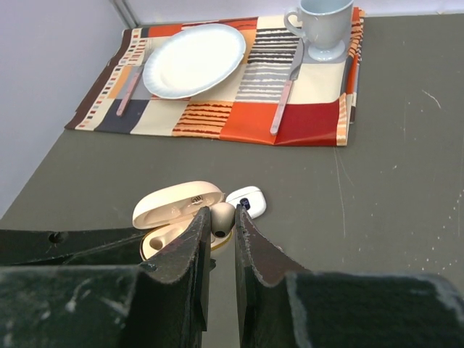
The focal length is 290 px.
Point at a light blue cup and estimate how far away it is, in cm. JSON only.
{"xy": [324, 18], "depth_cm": 43.0}
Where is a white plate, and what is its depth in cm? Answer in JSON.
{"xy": [201, 54], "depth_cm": 57.9}
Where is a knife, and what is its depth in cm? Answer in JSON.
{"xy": [299, 56], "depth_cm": 52.4}
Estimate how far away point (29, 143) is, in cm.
57.7
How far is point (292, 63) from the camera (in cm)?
51.9
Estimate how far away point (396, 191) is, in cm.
36.1
